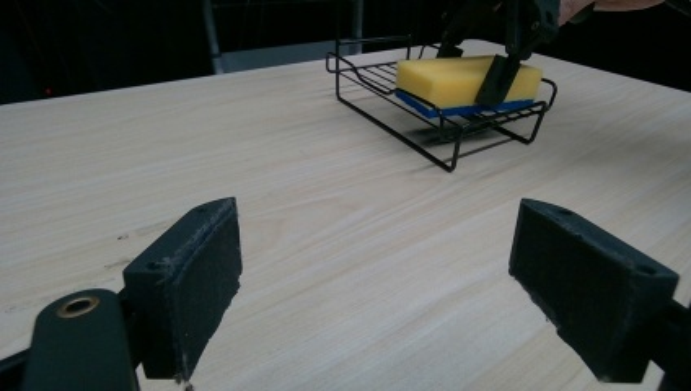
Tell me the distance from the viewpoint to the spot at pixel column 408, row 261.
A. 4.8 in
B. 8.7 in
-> B.
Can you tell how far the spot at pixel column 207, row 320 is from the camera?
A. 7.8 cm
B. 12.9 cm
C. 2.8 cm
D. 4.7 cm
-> A.
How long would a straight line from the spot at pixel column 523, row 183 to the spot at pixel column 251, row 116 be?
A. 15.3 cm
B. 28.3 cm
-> B.
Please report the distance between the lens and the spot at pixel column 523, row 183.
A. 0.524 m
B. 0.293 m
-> B.
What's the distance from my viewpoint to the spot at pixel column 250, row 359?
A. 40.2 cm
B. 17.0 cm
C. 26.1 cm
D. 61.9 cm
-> B.
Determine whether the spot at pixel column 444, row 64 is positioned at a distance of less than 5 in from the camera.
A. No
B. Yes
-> A.
